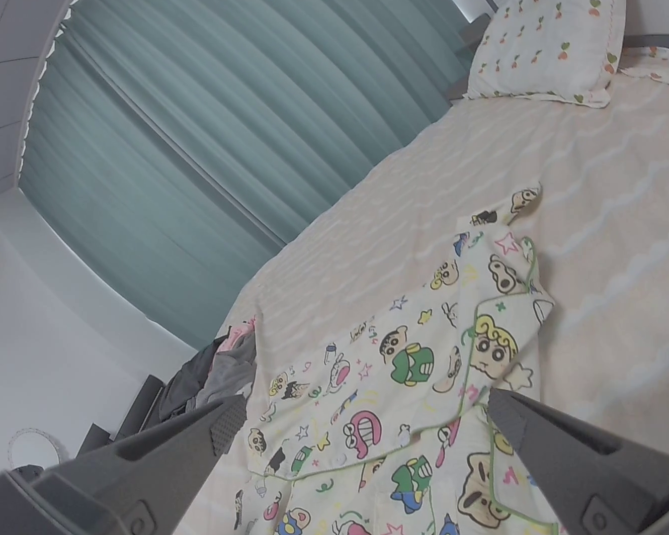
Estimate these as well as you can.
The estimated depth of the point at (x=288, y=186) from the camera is 1.5 meters.
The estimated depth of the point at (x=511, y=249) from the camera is 0.2 meters.
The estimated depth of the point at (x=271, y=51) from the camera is 1.1 meters.
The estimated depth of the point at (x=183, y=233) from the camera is 1.8 meters.
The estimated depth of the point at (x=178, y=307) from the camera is 2.2 meters.
